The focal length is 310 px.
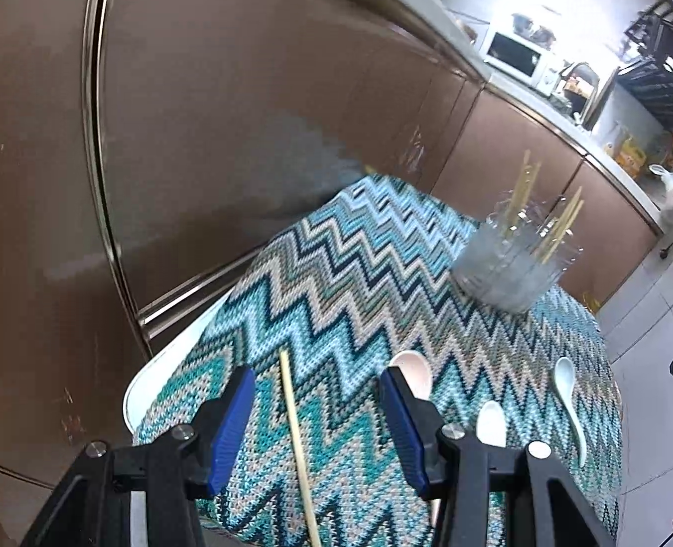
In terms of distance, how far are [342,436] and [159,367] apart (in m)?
0.150

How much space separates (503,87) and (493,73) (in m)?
0.062

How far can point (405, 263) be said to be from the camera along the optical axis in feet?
1.234

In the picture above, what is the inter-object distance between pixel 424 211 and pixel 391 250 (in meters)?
0.159

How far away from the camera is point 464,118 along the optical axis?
0.935 m

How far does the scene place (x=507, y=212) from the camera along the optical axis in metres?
0.303

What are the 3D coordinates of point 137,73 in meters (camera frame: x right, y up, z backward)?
(-0.114, 0.122, -0.123)

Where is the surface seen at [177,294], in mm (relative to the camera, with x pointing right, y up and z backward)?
(-167, -20, -289)

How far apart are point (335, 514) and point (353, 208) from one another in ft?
1.196

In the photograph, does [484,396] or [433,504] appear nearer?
[433,504]

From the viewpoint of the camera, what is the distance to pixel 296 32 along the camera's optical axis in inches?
7.71

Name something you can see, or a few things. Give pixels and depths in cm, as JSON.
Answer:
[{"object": "pink spoon", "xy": [415, 366], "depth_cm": 24.1}, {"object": "loose chopstick", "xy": [303, 466], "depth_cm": 17.6}]

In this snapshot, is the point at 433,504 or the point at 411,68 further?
the point at 411,68

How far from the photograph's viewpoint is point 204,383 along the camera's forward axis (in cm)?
19.3

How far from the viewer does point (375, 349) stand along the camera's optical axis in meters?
0.267

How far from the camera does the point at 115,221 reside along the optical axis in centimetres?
17.7

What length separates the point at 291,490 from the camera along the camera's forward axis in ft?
0.536

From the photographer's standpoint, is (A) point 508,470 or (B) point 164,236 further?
(B) point 164,236
